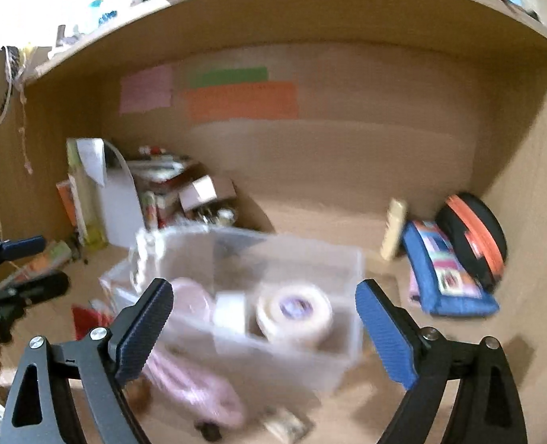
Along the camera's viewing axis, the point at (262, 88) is 14 inches out.
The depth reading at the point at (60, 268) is 13 inches.
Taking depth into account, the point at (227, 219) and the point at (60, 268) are 14 inches apart.
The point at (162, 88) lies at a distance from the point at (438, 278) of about 22 inches.
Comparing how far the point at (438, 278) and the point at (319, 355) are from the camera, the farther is the point at (438, 278).
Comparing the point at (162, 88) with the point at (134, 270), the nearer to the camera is the point at (134, 270).
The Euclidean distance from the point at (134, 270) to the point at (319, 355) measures 9 inches.
